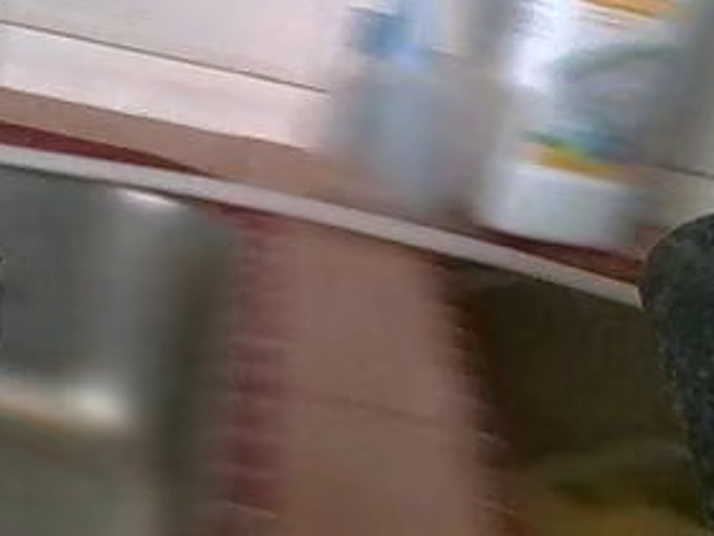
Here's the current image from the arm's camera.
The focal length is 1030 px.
[request] What distance separates the spot at x=64, y=524 from the camera? Answer in m.
[reply] 0.474 meters
[request] Of the white bottle near x=600, y=19 and the spot at x=217, y=532, which lies nearer to the camera?
[reply] The spot at x=217, y=532
[request] In the actual world, the white bottle near x=600, y=19 is how far from the spot at x=392, y=491? Answer in m.
[reply] 0.279 meters
[request] Compare the spot at x=689, y=420 with the spot at x=265, y=295: which one is closer to the camera?
[reply] The spot at x=689, y=420
[request] From this vantage point, how far off is the spot at x=392, y=491? Answer in m.
[reply] 0.304 meters
